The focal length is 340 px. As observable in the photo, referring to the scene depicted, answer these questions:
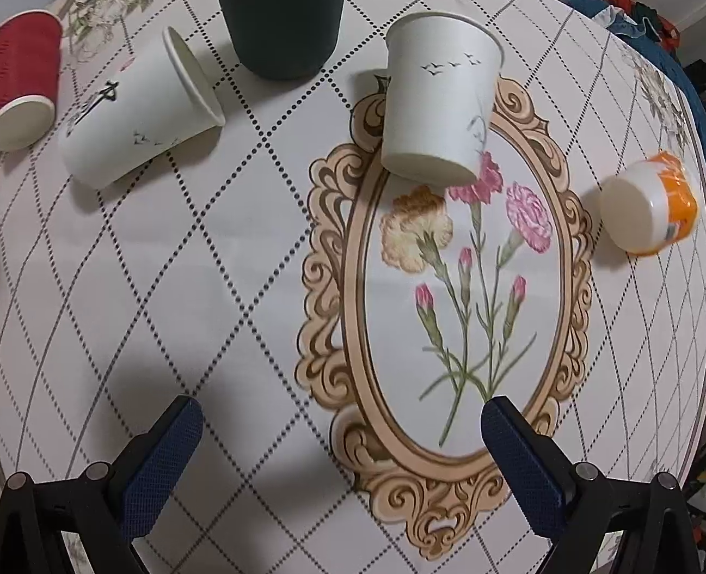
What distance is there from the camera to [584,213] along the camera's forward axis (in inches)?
8.34

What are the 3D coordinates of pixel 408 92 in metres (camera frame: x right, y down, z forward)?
(0.028, -0.095, 0.145)

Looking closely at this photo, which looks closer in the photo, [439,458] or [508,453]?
[508,453]

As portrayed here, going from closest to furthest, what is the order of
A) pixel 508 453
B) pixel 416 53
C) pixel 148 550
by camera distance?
pixel 508 453, pixel 416 53, pixel 148 550

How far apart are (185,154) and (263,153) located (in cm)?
5.0

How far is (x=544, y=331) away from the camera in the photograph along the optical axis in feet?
0.669

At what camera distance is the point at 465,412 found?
0.195 metres

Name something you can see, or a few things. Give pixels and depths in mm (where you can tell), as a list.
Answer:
- small orange cup (649,208)
- tablecloth (246,281): 181 mm

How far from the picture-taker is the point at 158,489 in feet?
0.218

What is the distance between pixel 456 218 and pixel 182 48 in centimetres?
20.0

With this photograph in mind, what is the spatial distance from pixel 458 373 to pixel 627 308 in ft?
0.577

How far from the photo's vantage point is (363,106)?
0.632 ft

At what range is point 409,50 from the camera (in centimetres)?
14.1

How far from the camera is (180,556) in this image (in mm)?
167

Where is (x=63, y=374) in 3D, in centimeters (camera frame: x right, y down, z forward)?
(-19.9, 5.7, 16.3)

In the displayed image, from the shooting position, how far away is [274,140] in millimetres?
185

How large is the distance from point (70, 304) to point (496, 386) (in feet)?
0.944

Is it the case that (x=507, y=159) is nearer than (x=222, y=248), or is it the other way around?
(x=222, y=248)
